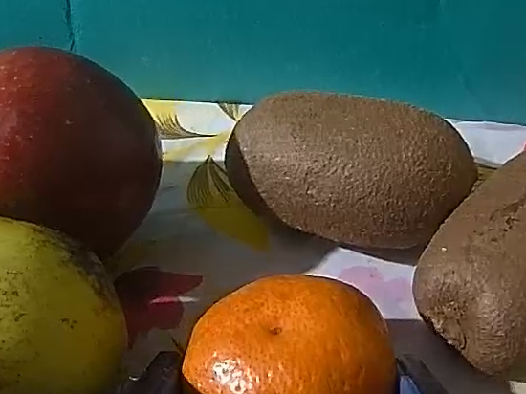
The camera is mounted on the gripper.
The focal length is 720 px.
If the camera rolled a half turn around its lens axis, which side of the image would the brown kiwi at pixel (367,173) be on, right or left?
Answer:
Left
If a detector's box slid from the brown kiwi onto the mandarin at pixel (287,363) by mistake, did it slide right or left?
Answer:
Left
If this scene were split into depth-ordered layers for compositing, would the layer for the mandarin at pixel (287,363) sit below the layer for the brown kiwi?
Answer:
No
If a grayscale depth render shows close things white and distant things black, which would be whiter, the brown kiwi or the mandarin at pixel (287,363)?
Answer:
The mandarin
